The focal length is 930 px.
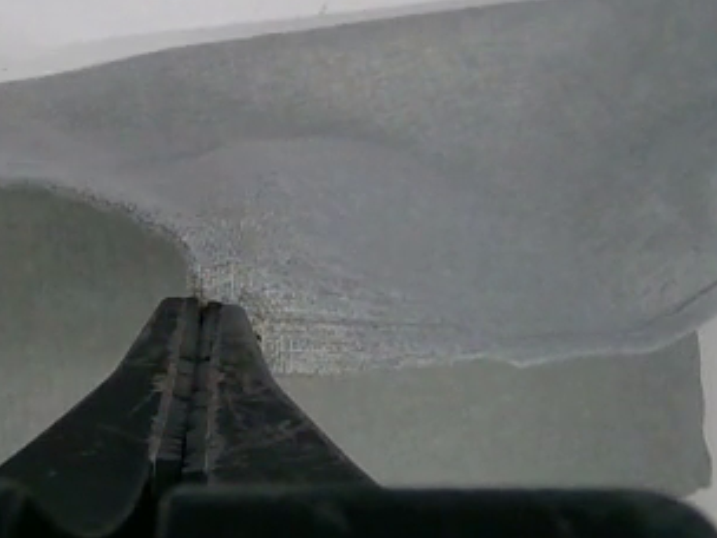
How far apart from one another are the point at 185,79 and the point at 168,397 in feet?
0.967

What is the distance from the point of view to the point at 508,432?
1.624 feet

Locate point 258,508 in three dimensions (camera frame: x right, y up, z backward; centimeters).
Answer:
(-0.4, -0.9, -3.4)

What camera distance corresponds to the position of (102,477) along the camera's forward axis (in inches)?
3.06

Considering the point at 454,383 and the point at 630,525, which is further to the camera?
the point at 454,383

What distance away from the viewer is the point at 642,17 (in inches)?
21.34

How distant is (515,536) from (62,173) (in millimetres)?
329

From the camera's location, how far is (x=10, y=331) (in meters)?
0.339

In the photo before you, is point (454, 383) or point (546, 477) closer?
point (454, 383)

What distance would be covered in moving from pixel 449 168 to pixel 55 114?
183 mm

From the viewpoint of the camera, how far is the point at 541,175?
457 millimetres

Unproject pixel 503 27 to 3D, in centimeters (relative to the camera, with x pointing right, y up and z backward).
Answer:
(7.4, 12.5, -48.2)

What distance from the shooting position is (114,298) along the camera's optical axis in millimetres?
361

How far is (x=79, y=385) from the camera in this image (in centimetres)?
35.5

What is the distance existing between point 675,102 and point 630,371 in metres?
0.155

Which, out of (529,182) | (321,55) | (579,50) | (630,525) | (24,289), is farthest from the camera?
(579,50)

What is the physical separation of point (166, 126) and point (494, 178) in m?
0.160

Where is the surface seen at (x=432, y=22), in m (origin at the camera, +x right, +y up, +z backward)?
(0.036, 0.122, -0.458)

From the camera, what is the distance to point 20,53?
0.337 m

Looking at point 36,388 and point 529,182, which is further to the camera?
point 529,182

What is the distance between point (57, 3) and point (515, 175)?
226 mm

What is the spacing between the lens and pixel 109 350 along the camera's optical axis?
0.361m

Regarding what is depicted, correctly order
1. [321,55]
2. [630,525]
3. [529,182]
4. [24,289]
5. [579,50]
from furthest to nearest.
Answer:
[579,50] → [529,182] → [321,55] → [24,289] → [630,525]
